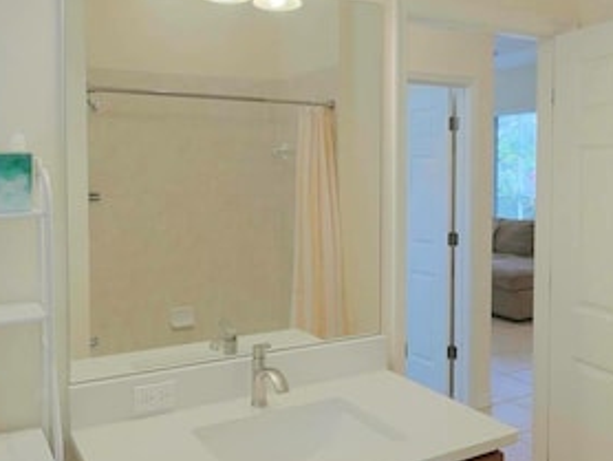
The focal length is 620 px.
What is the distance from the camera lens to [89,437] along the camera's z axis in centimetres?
152

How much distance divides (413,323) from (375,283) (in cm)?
226

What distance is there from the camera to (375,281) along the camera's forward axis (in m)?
2.06

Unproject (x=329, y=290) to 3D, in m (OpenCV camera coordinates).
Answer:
(0.07, 0.18, 1.98)

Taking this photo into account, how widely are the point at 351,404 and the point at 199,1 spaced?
1185 millimetres

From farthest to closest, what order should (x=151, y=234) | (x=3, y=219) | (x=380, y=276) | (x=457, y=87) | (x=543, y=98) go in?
(x=457, y=87), (x=543, y=98), (x=380, y=276), (x=151, y=234), (x=3, y=219)

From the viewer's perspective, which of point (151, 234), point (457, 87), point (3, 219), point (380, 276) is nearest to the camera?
point (3, 219)

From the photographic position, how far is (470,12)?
2.14 metres

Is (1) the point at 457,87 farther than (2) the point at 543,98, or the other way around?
(1) the point at 457,87

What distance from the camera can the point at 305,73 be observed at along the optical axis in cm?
188

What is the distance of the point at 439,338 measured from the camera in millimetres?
4050

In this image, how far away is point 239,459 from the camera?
1.62m

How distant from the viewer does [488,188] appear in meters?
3.89

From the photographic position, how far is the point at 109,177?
1600 millimetres

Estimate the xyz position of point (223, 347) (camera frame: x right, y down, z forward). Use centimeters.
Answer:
(-24, 33, 179)

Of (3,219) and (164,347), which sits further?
(164,347)

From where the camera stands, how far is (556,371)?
8.09 ft

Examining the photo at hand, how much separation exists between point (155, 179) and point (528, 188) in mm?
6876

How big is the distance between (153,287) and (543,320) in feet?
5.22

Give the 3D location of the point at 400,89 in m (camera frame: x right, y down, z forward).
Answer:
(0.30, -0.46, 2.02)

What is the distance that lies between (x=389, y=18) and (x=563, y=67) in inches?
31.5

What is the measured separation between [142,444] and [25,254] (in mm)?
529
